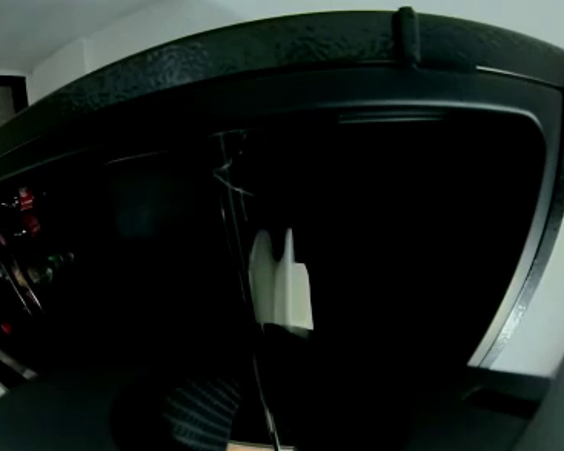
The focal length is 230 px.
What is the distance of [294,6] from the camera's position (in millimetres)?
370

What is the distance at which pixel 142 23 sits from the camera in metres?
0.367

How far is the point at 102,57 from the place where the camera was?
1.294 feet

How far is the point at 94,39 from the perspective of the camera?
36.7 cm

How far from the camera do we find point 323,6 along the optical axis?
1.213ft

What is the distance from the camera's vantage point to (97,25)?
34.8 cm

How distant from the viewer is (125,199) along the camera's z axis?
416 millimetres
